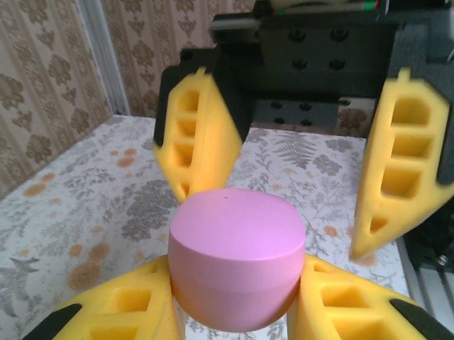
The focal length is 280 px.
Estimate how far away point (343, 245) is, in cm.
41.5
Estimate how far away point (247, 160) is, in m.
0.604
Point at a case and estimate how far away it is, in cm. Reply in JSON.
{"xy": [235, 258], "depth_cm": 6.2}
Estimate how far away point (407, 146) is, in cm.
9.2
